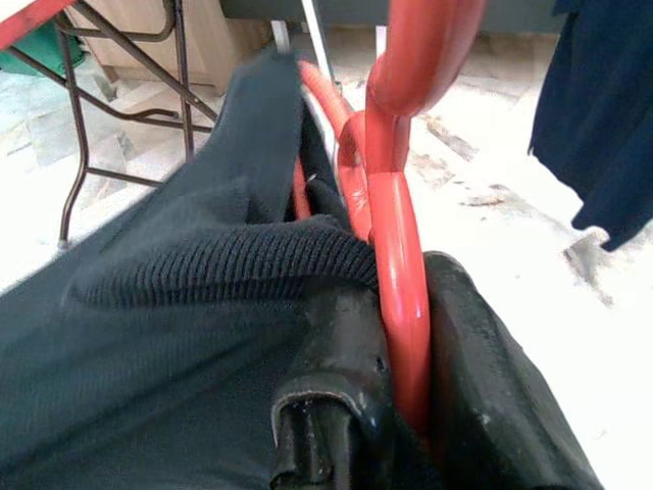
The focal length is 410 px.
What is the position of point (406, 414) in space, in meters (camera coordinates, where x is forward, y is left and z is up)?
(0.066, -0.013, -0.029)

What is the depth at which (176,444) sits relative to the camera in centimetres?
9.6

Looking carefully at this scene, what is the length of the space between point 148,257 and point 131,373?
0.094 ft

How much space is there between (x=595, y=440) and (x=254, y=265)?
0.884 m

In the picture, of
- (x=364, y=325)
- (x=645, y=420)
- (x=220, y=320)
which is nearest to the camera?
(x=364, y=325)

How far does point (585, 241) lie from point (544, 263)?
0.392 feet

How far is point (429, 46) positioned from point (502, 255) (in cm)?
99.2

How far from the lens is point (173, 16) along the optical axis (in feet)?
3.067

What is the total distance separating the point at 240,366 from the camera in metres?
0.092

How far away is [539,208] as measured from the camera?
1.027m

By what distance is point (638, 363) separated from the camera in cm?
78.6

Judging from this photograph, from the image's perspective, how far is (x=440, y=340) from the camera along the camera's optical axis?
6.5cm

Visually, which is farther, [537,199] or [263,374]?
[537,199]

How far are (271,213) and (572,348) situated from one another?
0.899 m

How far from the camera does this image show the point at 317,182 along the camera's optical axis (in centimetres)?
12.4

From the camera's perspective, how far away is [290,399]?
0.191 feet

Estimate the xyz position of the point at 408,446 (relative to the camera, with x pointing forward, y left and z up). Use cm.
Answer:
(6.2, -1.3, -3.2)

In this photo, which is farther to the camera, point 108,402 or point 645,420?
point 645,420

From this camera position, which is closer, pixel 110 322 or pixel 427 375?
pixel 427 375

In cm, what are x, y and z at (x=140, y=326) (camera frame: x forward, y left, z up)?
(9.1, 4.1, -2.0)

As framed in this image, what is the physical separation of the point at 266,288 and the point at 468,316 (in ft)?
0.124

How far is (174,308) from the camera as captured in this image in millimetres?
86

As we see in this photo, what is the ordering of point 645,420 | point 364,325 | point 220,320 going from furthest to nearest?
point 645,420 → point 220,320 → point 364,325
